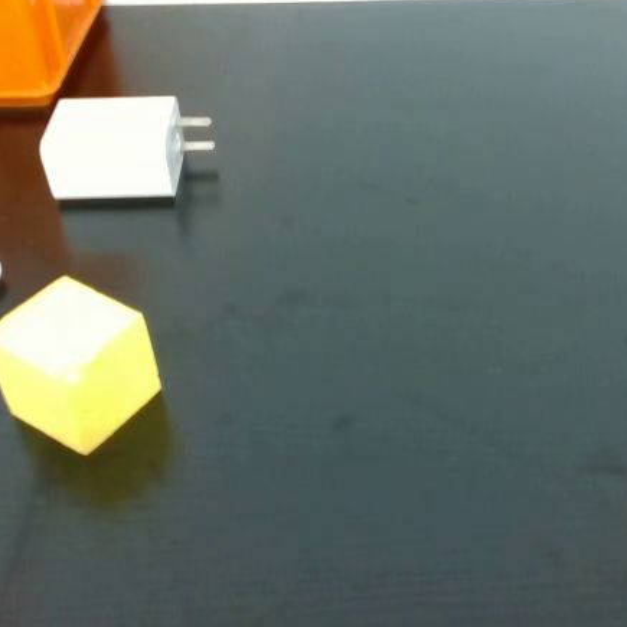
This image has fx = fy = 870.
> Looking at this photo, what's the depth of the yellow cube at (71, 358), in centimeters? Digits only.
27.0
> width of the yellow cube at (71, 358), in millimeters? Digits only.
56
